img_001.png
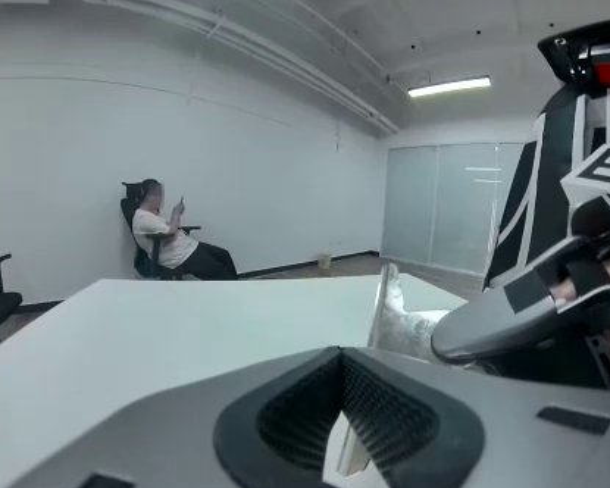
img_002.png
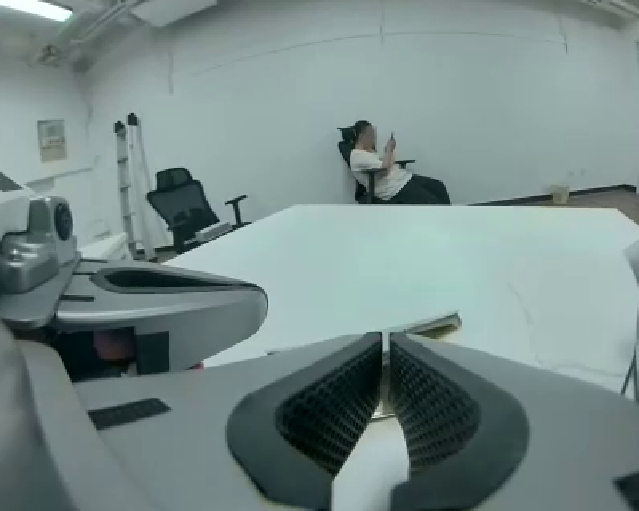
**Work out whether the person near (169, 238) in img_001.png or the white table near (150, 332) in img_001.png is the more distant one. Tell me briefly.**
That's the person.

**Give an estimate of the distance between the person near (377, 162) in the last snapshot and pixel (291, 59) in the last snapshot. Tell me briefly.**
~146 cm

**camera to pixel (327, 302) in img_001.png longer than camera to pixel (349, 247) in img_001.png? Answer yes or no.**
No.

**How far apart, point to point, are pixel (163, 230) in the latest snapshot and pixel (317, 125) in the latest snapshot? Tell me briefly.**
It comes to 246 cm.

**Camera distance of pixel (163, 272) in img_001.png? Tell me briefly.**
Depth: 186 cm.

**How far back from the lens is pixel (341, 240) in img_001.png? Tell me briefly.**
Roughly 405 cm.

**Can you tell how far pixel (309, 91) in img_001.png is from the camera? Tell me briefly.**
Pixel (309, 91) in img_001.png sits about 307 cm away.

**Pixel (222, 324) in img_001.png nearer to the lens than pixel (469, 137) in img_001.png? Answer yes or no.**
Yes.

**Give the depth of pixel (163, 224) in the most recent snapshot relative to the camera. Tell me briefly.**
313 cm, roughly.

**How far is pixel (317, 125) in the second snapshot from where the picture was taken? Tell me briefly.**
It's about 231 cm away.

